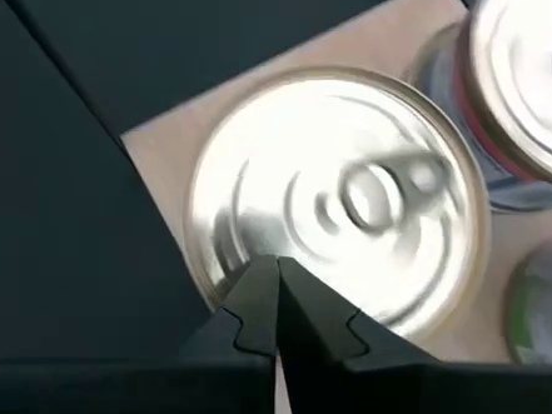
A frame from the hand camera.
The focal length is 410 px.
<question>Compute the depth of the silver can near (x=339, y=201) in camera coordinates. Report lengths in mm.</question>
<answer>112 mm.</answer>
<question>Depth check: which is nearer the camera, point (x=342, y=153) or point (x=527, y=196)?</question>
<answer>Point (x=342, y=153).</answer>
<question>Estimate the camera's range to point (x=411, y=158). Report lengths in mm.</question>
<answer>116 mm.</answer>
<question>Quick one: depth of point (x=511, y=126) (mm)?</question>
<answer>118 mm.</answer>
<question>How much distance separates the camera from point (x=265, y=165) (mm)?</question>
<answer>110 mm.</answer>
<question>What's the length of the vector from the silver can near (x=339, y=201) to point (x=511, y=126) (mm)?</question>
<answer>53 mm.</answer>
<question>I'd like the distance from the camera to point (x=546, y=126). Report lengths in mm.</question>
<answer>118 mm.</answer>
